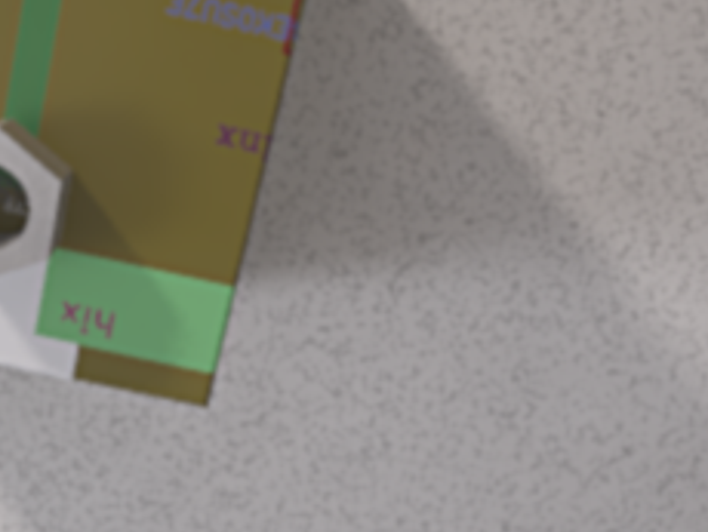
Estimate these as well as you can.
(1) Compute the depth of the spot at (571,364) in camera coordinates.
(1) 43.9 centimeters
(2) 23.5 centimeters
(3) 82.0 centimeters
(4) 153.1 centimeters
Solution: 2
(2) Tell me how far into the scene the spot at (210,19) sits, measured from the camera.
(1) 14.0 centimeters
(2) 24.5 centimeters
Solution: 1
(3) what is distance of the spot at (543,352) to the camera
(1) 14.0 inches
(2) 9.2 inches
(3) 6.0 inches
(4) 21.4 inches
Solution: 2
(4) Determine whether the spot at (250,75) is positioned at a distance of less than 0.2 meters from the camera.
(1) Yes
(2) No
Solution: 1
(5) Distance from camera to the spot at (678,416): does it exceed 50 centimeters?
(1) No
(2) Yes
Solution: 1
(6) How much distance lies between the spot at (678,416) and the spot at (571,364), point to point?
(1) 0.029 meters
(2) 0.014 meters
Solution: 1
